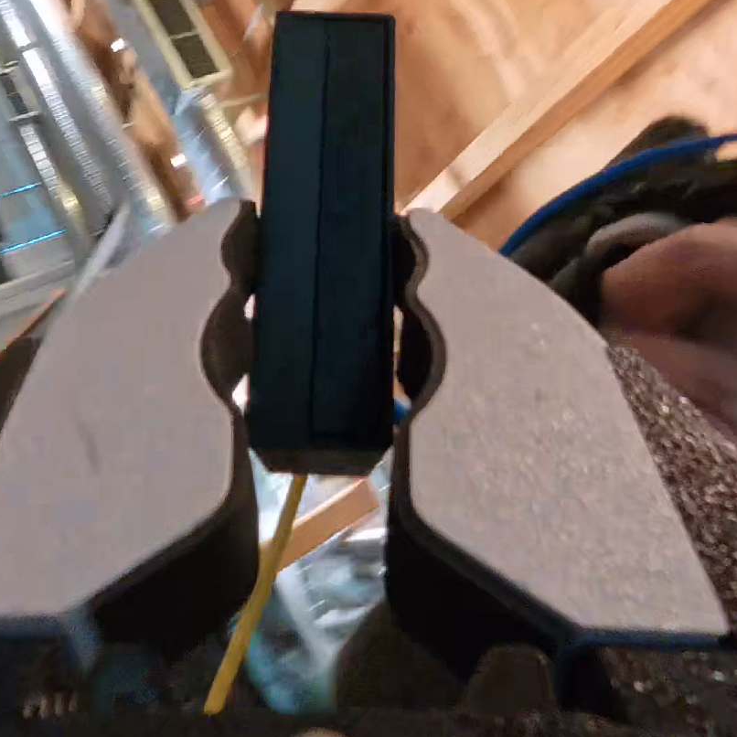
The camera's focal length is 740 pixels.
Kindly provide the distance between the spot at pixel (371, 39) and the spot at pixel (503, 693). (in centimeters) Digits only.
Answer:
10.5
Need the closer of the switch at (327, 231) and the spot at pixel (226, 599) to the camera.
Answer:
spot at pixel (226, 599)
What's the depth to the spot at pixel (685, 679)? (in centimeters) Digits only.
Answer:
6.4
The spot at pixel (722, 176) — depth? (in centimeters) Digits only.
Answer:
23.3
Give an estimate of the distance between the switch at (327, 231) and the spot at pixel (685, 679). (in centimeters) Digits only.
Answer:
8.1
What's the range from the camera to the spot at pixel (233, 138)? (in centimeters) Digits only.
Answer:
415.4
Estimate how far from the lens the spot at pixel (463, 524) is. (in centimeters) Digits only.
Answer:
7.4
